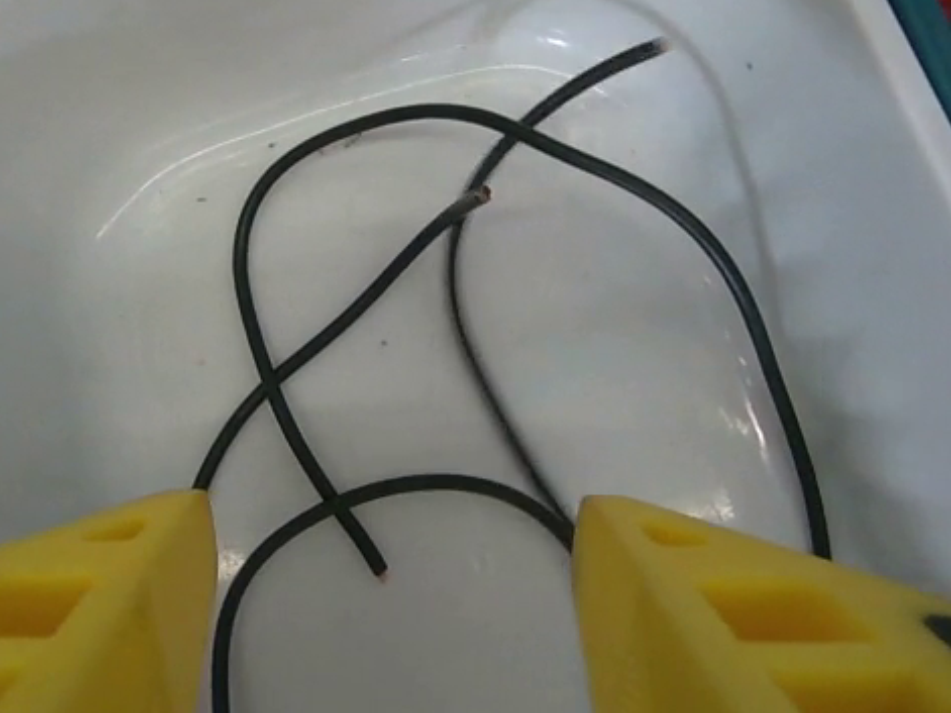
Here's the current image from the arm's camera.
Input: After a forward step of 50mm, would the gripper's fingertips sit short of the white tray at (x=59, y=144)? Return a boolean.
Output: True
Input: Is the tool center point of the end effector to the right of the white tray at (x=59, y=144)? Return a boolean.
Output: True
